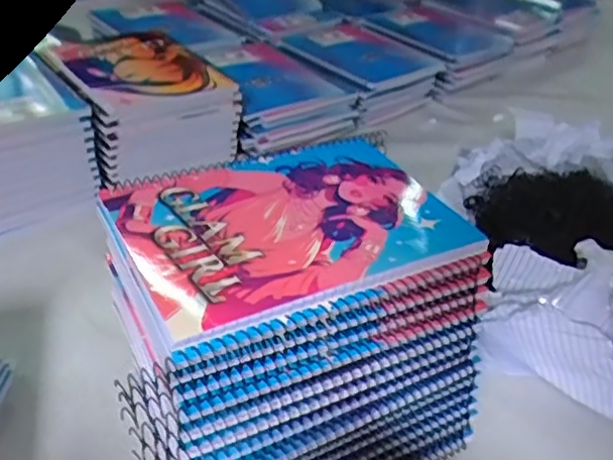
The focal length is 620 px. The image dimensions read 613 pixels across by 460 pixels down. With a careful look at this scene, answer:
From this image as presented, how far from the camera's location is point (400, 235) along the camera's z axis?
0.366 metres

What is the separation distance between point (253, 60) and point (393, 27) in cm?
27.5

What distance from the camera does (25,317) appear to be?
1.720ft

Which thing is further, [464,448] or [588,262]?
[588,262]

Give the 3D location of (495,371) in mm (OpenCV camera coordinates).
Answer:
(153, 115, 502)

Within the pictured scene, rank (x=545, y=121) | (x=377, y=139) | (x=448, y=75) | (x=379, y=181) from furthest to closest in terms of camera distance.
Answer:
(x=448, y=75)
(x=545, y=121)
(x=377, y=139)
(x=379, y=181)

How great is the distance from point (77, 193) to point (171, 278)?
1.180 ft

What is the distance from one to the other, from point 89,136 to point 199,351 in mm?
392

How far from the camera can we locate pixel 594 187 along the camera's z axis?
58.5 centimetres

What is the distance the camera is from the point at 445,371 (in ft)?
1.279

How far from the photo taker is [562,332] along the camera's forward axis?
1.549 ft

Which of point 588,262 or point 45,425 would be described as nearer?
point 45,425

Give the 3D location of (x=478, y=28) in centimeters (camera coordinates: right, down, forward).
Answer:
(29.8, -34.8, 107.5)

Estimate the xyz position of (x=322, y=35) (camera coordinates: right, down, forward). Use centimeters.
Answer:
(2.3, -29.1, 93.2)

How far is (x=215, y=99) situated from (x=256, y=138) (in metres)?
0.092

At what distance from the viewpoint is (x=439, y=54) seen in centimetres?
94.2

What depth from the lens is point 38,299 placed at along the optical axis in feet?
1.775

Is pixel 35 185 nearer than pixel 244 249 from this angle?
No

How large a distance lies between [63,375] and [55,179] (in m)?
0.229

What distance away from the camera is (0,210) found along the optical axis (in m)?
0.597

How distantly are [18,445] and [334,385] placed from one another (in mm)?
234

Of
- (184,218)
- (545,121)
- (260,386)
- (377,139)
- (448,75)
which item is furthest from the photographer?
(448,75)

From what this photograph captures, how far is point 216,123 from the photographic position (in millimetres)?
681
